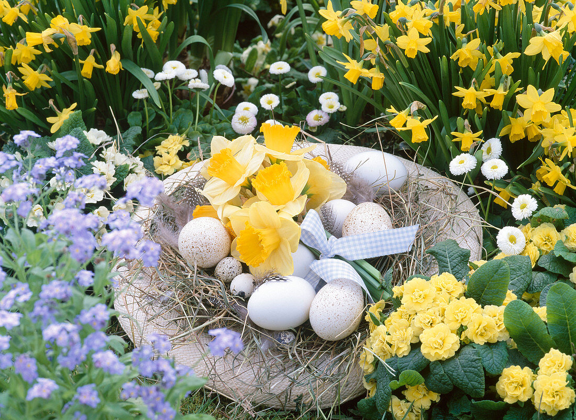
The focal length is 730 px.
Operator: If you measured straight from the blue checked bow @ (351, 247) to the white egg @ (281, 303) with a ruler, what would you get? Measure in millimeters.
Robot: 91 mm
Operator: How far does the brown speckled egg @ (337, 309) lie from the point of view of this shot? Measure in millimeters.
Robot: 651 mm
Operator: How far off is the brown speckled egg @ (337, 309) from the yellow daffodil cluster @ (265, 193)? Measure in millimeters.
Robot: 127 mm
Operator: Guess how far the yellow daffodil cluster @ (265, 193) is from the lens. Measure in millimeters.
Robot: 685 mm
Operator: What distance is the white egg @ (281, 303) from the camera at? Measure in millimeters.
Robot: 656 mm
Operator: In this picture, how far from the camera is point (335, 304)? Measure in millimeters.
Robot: 652 mm
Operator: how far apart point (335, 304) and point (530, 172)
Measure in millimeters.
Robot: 292 mm
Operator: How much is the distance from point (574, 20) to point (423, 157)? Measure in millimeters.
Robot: 227 mm
